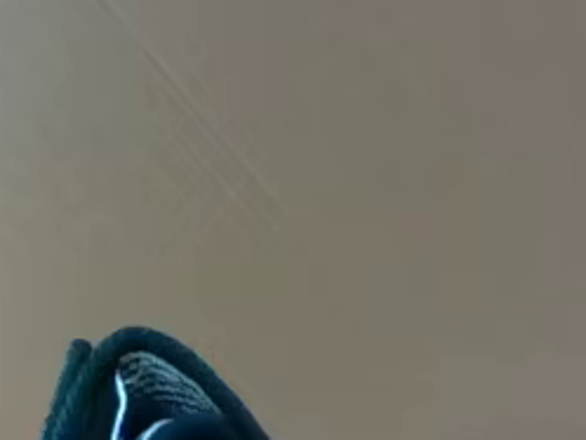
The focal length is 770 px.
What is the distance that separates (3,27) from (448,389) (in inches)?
12.21

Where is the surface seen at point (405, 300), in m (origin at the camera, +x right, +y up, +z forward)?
(0.056, -0.042, 0.416)

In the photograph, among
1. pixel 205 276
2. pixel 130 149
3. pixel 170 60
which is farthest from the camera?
pixel 205 276

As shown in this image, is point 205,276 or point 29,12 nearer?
point 29,12

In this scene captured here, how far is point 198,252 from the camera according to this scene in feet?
1.416

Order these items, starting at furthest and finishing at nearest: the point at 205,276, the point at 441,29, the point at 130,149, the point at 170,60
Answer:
1. the point at 205,276
2. the point at 130,149
3. the point at 170,60
4. the point at 441,29

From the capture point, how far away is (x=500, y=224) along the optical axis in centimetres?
37.8

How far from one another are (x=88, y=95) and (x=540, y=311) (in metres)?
0.249

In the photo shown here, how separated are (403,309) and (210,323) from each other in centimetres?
11.5

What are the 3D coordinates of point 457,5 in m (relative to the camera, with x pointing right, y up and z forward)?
(0.063, 0.085, 0.325)

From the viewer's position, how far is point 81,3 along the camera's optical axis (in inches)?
14.24

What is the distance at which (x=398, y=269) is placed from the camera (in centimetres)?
40.6

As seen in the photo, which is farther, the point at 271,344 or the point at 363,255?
the point at 271,344

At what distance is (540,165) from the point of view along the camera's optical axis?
1.171ft

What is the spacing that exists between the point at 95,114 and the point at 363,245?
0.155 m

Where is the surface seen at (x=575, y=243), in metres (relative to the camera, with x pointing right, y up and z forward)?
(0.123, -0.011, 0.375)

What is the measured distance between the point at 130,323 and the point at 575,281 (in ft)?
0.823

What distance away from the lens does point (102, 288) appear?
468mm

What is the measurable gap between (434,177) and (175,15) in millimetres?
141

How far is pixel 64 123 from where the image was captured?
40.4 centimetres

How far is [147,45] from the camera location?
1.200 ft

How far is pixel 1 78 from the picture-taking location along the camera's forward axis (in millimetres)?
397

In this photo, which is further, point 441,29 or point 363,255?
point 363,255
